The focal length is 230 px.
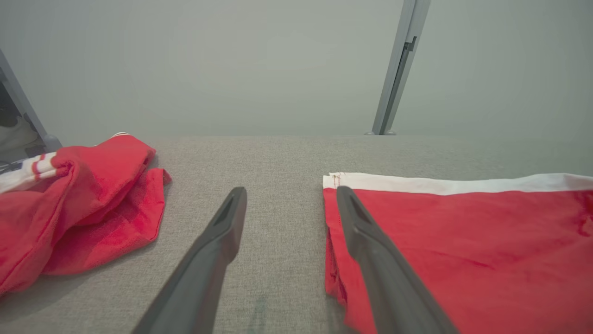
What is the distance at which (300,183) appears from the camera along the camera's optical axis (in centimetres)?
26.2

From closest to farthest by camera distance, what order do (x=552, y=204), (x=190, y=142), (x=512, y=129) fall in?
(x=552, y=204) < (x=190, y=142) < (x=512, y=129)

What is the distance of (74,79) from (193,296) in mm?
764

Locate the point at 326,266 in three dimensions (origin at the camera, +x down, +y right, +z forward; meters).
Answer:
(0.069, 0.023, 0.178)

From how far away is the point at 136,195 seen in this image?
21.9 centimetres

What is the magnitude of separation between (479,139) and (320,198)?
36.4cm

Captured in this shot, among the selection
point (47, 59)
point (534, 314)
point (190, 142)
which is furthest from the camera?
point (47, 59)

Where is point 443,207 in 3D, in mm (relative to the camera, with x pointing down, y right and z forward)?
(28, 139, 216)

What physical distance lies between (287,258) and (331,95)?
54.7 centimetres

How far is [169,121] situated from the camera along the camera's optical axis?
2.052 feet

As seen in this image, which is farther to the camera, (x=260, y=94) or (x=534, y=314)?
(x=260, y=94)

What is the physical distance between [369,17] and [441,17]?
19.1cm

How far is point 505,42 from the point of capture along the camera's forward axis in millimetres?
591

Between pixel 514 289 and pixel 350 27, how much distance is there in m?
0.591

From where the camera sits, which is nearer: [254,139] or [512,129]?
[254,139]

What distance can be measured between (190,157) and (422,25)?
0.640 metres

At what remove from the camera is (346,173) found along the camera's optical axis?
0.849 feet

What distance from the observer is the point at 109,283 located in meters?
0.157

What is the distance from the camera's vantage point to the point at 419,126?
0.722 metres

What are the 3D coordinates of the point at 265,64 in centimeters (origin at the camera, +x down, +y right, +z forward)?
(-28.6, -8.1, 57.1)

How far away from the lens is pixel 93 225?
17.6cm

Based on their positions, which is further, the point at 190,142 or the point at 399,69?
the point at 399,69

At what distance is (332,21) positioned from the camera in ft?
1.747
